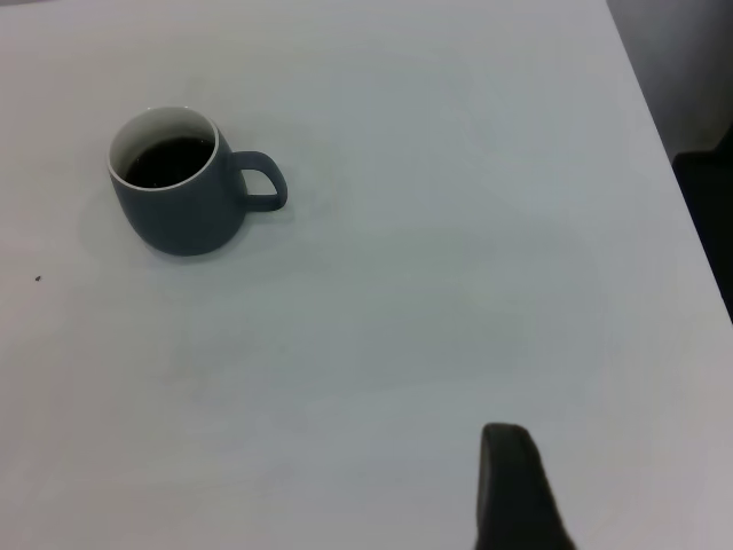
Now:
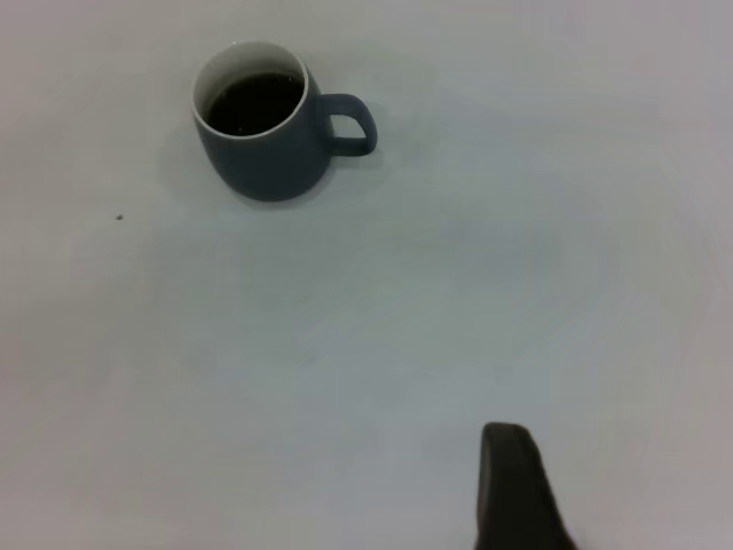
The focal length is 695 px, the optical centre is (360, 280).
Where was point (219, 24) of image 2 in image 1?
[136, 102]
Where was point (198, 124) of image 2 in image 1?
[115, 181]
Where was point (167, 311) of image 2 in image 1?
[85, 363]
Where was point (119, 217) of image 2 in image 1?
[38, 278]
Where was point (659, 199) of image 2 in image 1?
[544, 236]
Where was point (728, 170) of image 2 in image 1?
[603, 208]
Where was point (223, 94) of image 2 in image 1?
[140, 157]
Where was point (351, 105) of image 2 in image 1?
[260, 162]
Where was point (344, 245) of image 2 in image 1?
[260, 291]
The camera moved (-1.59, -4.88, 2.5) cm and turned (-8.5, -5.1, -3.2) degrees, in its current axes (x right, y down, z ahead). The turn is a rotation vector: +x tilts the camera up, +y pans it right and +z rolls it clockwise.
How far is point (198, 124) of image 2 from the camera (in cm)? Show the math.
In image 1: (115, 181)
Lens distortion: small
With the camera's turn undone = (115, 181) rotated by (8.5, 5.1, 3.2) degrees = (184, 65)
Parallax in y = 65 - 124 = -59 px
Pixels from centre = 65 - 280 = -215 px
Depth = (focal length * move down - pixels from centre * move ahead) / parallax = (695 * (-4.88) - (-215) * 2.5) / (-59) = (-3391.6 - (-537.5)) / (-59) = -2854.1 / (-59) = 48.4 cm
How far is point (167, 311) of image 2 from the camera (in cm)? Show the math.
In image 1: (85, 363)
Lens distortion: small
With the camera's turn undone = (85, 363) rotated by (8.5, 5.1, 3.2) degrees = (154, 245)
Parallax in y = 245 - 311 = -66 px
Pixels from centre = 245 - 280 = -35 px
Depth = (focal length * move down - pixels from centre * move ahead) / parallax = (695 * (-4.88) - (-35) * 2.5) / (-66) = (-3391.6 - (-87.5)) / (-66) = -3304.1 / (-66) = 50.1 cm
